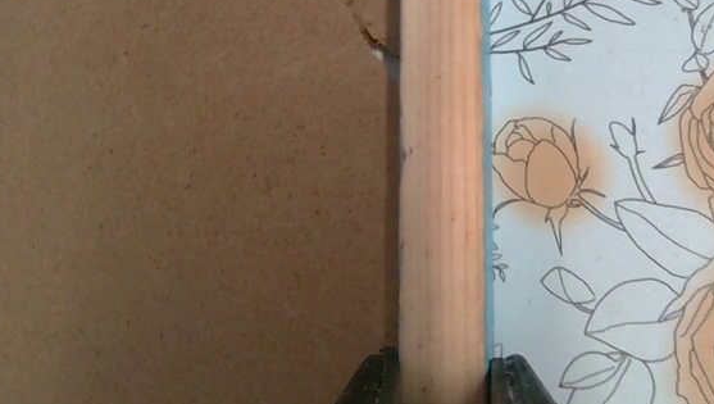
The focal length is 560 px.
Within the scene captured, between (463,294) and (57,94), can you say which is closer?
(463,294)

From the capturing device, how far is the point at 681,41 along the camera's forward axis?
3.97 inches

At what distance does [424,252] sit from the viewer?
9.5cm

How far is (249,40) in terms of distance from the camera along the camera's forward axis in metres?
0.12

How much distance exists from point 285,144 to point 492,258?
0.05 meters

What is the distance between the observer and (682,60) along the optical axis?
0.10 metres

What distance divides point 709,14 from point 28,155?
14.9cm

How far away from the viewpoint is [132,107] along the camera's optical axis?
5.04 inches

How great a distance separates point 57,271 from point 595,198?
115mm

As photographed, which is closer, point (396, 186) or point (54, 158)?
point (396, 186)

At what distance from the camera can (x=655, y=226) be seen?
3.91 inches

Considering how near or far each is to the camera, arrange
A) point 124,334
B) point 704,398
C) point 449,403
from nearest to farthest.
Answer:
1. point 449,403
2. point 704,398
3. point 124,334

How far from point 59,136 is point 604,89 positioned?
11.8 cm

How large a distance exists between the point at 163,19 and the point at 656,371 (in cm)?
12.6

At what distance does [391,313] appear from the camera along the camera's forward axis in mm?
108

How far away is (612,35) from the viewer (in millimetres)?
105

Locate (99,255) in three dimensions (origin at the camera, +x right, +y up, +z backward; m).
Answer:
(-0.055, -0.011, -0.128)

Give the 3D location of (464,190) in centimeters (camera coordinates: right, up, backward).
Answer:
(1.9, 0.2, -9.6)

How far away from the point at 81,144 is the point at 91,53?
2.1cm

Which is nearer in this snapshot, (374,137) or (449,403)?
(449,403)

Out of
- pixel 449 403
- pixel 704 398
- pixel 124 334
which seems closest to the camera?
pixel 449 403

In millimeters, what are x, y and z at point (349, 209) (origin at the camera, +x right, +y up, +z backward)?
(-1, -1, -112)

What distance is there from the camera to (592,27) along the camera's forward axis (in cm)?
10.6
